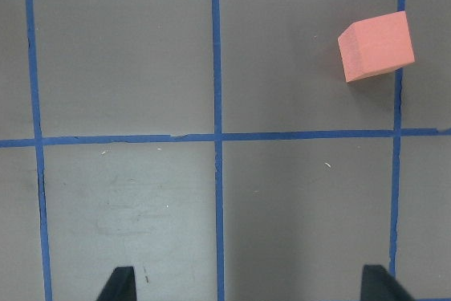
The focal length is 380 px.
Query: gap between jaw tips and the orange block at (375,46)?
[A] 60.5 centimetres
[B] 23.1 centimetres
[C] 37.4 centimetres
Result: [C]
